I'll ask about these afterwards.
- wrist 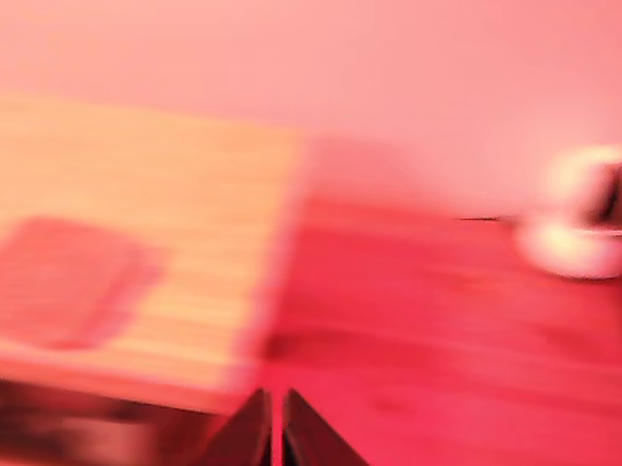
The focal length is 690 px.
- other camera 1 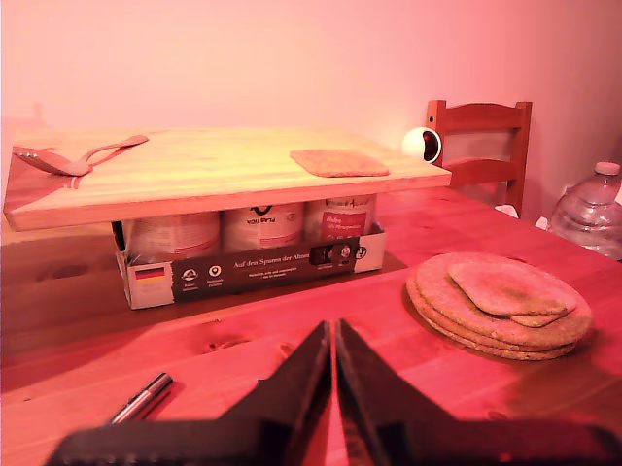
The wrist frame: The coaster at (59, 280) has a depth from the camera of 427 mm.
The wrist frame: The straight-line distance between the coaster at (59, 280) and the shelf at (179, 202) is 111 mm.
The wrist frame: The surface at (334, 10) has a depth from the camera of 649 mm.
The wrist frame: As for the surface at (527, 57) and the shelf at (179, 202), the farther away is the surface at (527, 57).
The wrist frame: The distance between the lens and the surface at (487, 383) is 570 mm.
